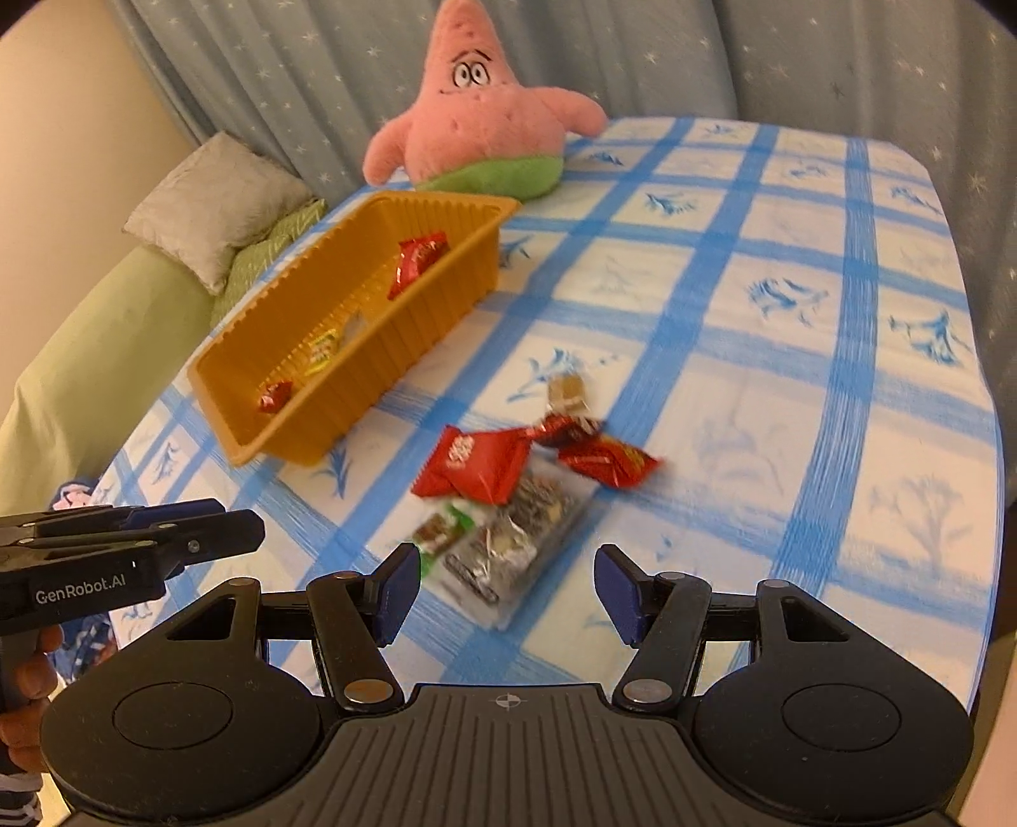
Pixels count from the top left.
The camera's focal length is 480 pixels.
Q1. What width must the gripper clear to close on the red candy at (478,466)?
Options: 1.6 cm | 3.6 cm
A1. 3.6 cm

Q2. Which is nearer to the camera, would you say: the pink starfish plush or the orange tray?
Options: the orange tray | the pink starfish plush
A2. the pink starfish plush

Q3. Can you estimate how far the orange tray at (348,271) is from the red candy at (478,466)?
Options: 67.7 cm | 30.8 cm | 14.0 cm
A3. 30.8 cm

